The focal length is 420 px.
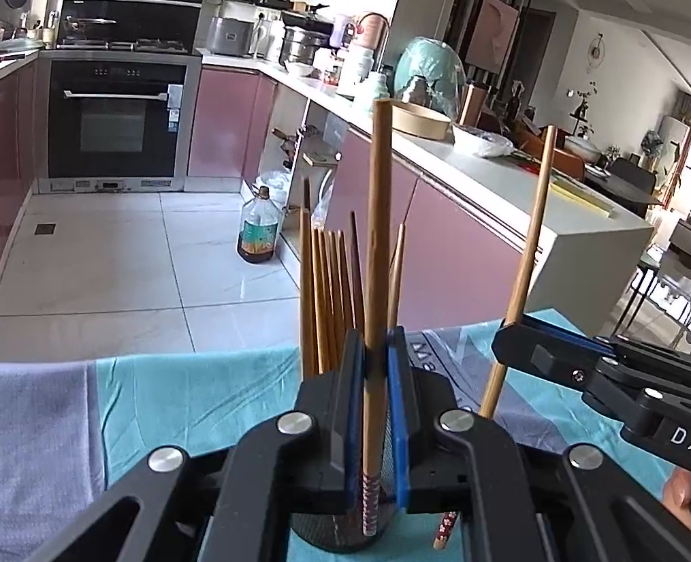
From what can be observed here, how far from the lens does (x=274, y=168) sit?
79.68 inches

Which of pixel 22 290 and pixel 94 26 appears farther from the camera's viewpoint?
pixel 94 26

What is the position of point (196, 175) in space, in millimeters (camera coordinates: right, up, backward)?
(-876, 595, -2278)

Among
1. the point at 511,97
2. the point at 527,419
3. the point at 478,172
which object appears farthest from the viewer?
the point at 511,97

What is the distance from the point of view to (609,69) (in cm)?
393.7

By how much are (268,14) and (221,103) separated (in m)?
0.833

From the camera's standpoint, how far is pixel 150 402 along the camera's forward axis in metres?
0.306

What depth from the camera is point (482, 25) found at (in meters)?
3.032

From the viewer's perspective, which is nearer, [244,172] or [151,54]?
[151,54]

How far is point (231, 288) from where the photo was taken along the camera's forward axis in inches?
66.02

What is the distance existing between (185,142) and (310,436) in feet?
7.792

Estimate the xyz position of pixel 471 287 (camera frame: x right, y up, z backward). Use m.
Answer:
(0.282, -0.017, -0.914)

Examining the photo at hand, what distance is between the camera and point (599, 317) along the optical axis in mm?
1094

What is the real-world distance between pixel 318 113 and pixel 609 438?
156.4 centimetres

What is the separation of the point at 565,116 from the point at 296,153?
3859 mm

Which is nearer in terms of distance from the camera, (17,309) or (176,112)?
(17,309)

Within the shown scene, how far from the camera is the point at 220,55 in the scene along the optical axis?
6.563 ft

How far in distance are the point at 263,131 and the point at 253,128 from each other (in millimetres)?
153

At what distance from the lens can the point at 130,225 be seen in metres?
1.859

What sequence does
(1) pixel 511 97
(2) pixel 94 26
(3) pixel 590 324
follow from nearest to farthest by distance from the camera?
1. (3) pixel 590 324
2. (2) pixel 94 26
3. (1) pixel 511 97

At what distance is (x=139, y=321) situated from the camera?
136.6cm

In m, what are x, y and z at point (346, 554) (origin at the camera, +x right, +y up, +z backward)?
(-0.002, -0.191, -0.245)

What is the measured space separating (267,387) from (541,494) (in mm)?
317
